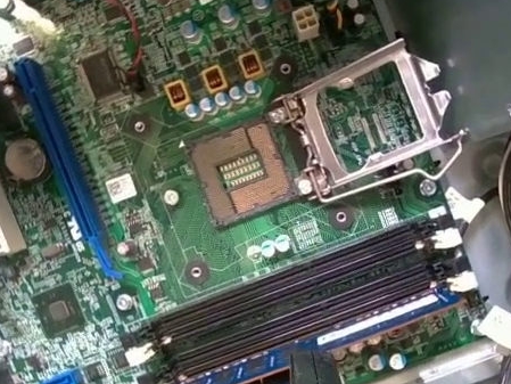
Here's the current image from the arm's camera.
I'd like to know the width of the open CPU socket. 4.0 cm
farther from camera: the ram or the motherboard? the motherboard
